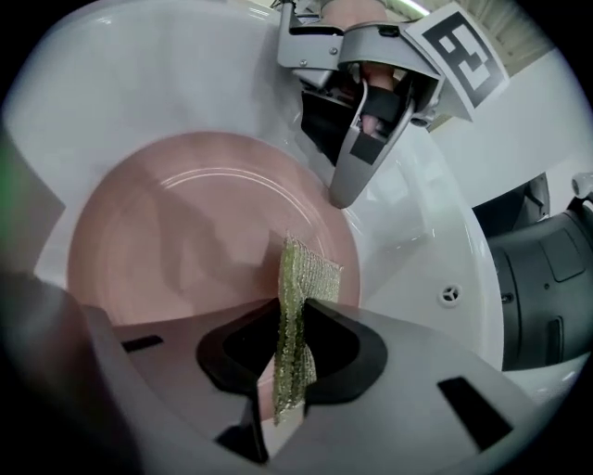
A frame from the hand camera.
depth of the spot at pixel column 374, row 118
About 6.8 cm
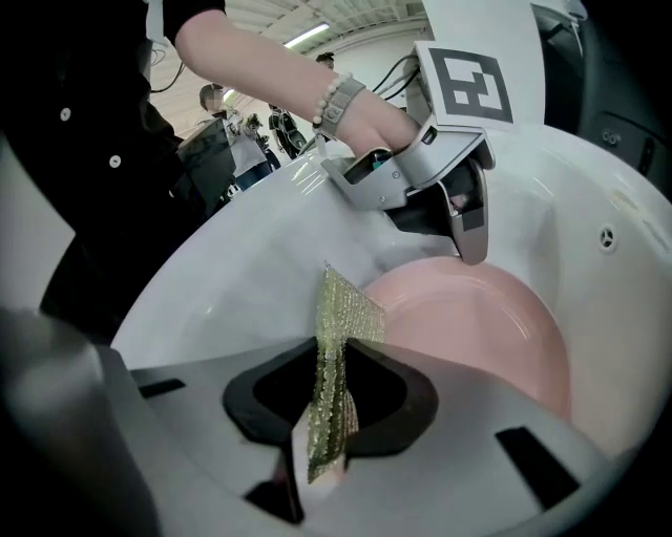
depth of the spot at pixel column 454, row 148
About 6.8 cm
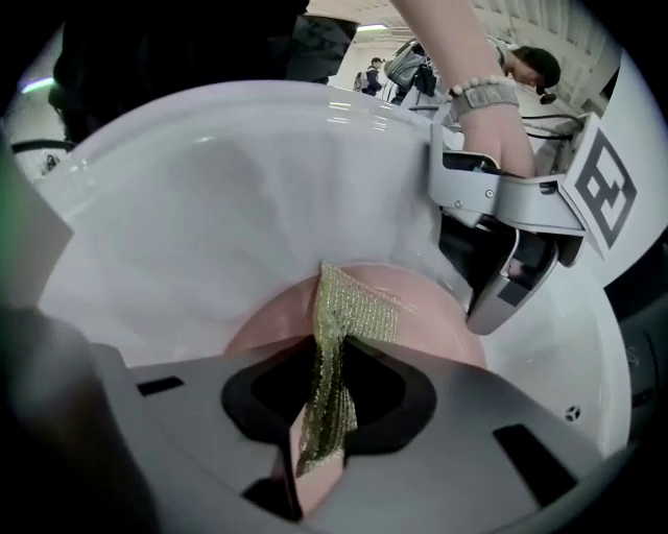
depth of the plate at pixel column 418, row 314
About 14.0 cm
